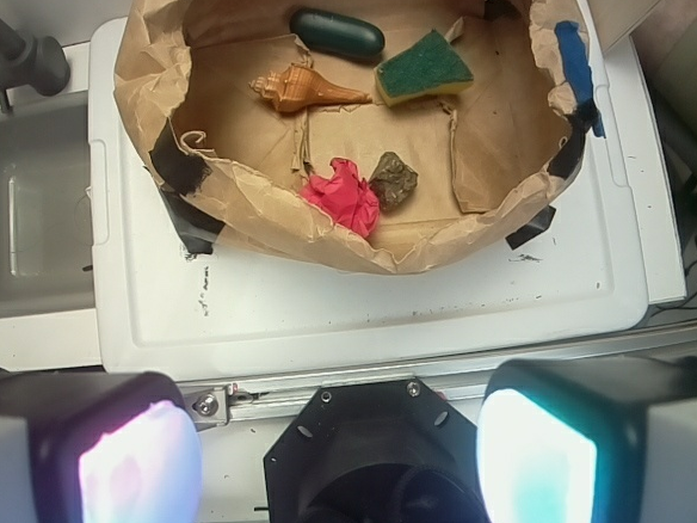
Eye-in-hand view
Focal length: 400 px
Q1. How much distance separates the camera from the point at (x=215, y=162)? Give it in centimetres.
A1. 15.7

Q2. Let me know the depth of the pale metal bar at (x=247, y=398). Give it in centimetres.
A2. 27.1

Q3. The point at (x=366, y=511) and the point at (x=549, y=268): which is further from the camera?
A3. point at (x=549, y=268)

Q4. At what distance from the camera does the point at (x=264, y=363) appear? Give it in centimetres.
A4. 27.2

